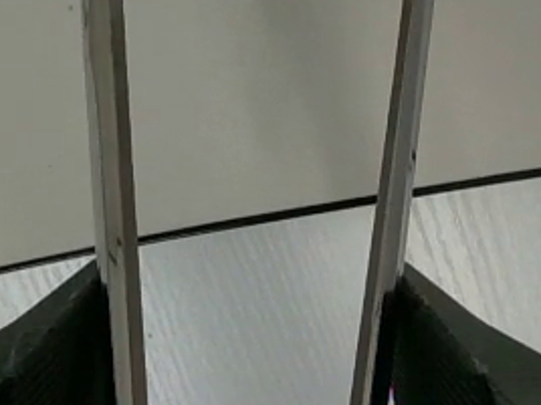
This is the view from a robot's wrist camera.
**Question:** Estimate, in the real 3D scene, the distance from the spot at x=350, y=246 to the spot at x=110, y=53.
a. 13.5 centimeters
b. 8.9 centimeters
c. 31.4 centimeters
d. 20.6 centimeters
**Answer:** b. 8.9 centimeters

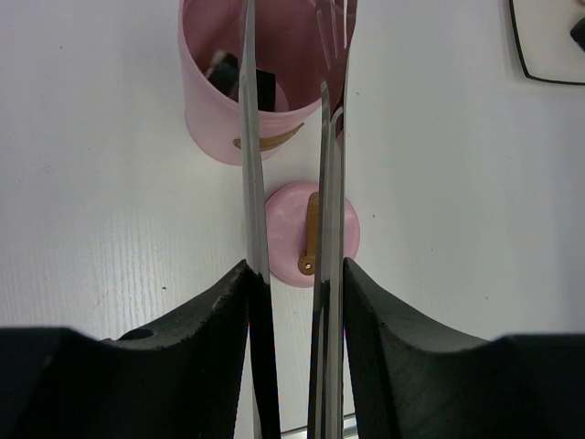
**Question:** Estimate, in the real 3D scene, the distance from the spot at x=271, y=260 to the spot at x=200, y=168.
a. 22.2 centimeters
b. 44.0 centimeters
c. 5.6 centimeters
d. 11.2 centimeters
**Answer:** d. 11.2 centimeters

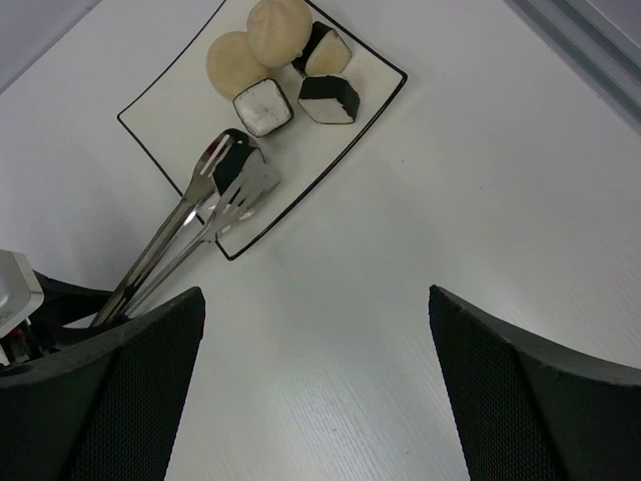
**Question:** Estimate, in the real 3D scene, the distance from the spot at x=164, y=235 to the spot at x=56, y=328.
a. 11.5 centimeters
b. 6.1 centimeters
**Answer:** a. 11.5 centimeters

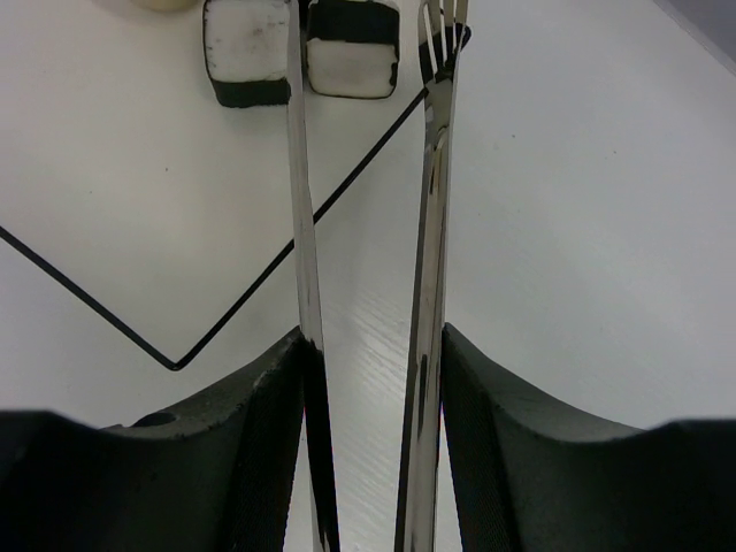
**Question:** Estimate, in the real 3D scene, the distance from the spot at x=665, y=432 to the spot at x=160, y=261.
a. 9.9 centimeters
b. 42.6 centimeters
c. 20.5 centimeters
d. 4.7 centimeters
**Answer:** c. 20.5 centimeters

